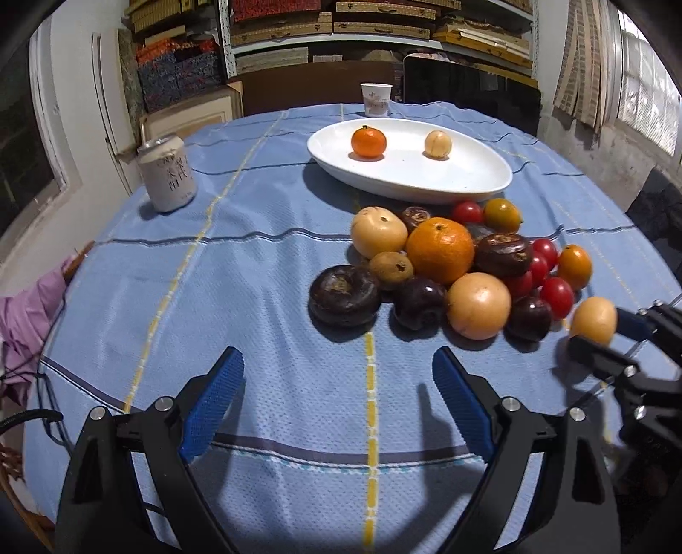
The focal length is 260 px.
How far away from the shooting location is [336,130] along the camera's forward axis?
0.336 metres

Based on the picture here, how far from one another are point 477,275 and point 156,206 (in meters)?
0.341

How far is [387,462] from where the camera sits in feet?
0.324

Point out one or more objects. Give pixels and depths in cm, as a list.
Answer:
- small pale fruit [438, 144]: 29.9 cm
- white oval plate [469, 181]: 27.3 cm
- drink can [167, 173]: 23.5 cm
- paper cup [375, 99]: 48.5 cm

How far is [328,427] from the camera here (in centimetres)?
11.4

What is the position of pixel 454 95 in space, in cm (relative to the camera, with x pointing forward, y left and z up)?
(108.4, -65.4, 103.9)

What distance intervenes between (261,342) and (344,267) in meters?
0.068

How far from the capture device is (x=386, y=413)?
0.386ft

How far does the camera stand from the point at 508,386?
4.68 inches

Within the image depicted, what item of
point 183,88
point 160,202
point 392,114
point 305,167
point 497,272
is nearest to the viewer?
point 497,272

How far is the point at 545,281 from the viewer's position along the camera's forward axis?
14.9 centimetres

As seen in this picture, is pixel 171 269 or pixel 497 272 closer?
pixel 497 272

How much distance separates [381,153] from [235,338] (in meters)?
0.277

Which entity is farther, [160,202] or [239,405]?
[160,202]

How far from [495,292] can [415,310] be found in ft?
0.165

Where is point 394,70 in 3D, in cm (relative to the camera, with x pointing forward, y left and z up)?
(104.8, -30.4, 113.2)

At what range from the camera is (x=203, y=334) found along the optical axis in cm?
15.3

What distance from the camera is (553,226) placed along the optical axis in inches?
8.62
